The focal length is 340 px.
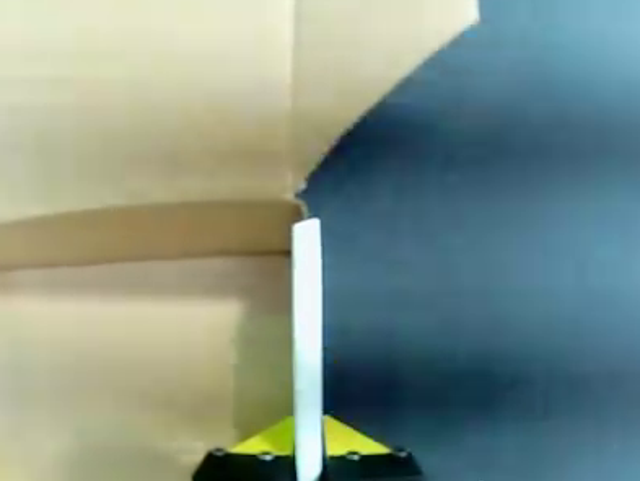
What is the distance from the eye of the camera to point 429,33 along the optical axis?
13.4cm

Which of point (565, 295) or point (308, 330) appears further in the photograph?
point (565, 295)

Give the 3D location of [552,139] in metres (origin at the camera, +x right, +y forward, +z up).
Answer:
(0.108, 0.128, 0.051)

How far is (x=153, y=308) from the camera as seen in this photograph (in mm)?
113

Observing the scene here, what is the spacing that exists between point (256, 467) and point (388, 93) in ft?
0.440

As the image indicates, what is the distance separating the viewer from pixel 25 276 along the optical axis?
0.356 ft

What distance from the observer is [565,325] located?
11.3 cm

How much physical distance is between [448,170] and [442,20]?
3.40 inches

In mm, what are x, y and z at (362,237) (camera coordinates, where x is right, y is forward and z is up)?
(14, 115, 1)

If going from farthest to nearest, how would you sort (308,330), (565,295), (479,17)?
(479,17) > (565,295) > (308,330)

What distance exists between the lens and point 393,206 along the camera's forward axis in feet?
0.385

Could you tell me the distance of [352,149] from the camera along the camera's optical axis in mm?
121

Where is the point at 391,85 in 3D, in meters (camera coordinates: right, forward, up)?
(0.029, 0.127, 0.063)

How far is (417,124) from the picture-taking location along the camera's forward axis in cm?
12.4

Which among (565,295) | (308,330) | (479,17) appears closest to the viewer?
(308,330)

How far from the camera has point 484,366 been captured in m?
0.108

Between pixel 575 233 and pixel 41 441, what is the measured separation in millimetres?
257

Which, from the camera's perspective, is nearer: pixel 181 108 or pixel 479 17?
pixel 181 108

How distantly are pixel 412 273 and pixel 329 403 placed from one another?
0.171 ft

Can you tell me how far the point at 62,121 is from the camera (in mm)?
117

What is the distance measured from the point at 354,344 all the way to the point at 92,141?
13.0 centimetres

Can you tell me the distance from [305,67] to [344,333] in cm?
10.3

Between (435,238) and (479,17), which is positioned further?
(479,17)
